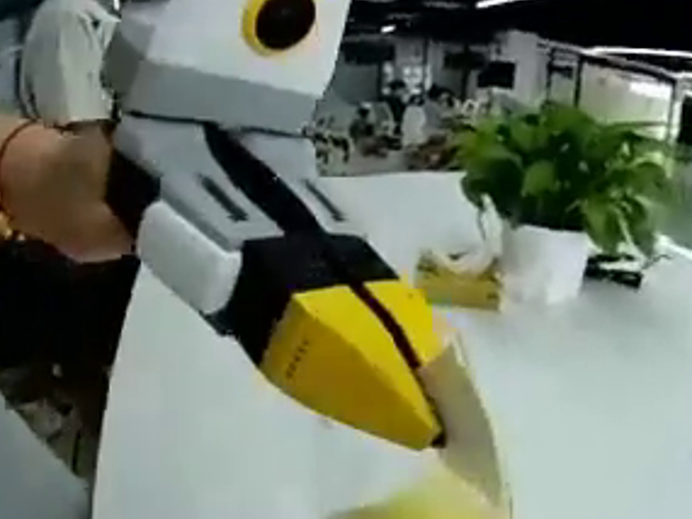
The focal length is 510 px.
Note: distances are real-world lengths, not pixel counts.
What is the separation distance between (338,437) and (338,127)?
18.984 feet

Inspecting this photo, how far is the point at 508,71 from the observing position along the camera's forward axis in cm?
588.6

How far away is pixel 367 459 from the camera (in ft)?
1.489

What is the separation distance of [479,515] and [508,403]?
0.441 metres

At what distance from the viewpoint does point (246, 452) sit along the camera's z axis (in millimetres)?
474

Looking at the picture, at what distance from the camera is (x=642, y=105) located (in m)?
5.253

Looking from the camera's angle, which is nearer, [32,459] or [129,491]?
[32,459]

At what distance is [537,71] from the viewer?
5.824 meters

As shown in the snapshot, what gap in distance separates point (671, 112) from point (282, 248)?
21.155ft

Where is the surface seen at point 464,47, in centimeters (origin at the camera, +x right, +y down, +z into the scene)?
(134.4, -269.3, 588.0)

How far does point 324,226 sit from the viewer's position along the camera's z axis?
0.162 metres

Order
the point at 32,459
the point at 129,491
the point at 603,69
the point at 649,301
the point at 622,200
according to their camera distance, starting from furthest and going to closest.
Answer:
the point at 603,69 > the point at 649,301 > the point at 622,200 > the point at 129,491 > the point at 32,459

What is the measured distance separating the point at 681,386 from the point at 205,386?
0.596m

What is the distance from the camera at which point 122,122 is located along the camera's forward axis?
15.4 centimetres

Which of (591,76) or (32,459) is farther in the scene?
(591,76)

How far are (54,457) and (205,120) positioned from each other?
0.395 metres

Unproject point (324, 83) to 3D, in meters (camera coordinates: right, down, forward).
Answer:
(-0.010, -0.069, 0.191)

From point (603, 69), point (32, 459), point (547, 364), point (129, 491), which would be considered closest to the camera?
point (32, 459)

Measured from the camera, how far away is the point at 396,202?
148.9 centimetres

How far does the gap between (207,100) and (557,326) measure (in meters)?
0.662

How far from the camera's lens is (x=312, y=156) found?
0.669 ft

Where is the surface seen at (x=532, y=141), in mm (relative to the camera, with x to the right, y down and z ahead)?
(261, -179, 696)

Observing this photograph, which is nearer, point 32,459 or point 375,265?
point 375,265
